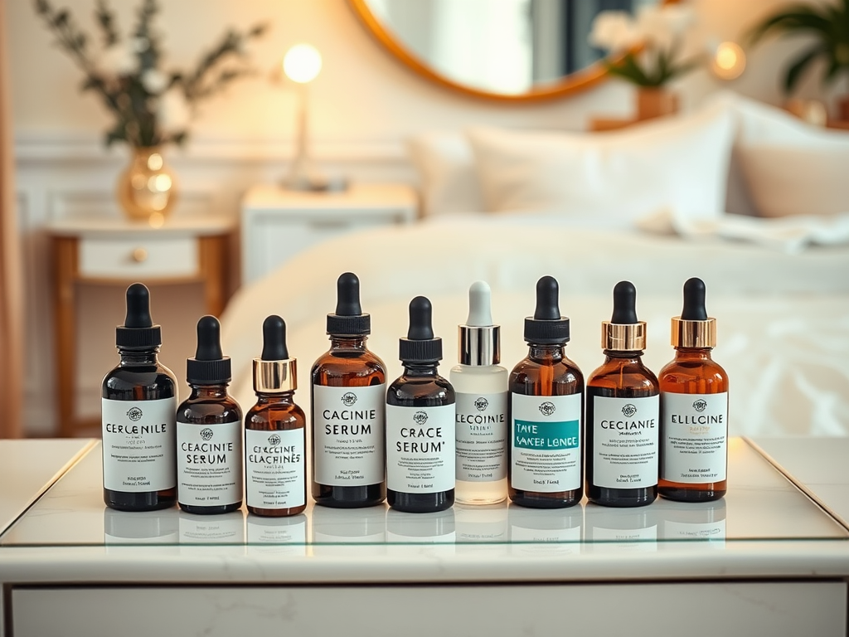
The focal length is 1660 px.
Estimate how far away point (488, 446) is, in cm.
85.3
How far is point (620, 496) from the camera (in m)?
0.85
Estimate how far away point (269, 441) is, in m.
0.83
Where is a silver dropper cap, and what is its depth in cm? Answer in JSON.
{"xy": [480, 329], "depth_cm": 84.9}
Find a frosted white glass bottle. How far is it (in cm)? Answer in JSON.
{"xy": [481, 407], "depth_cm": 85.0}
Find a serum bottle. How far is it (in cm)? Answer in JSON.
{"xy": [348, 410], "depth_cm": 84.5}
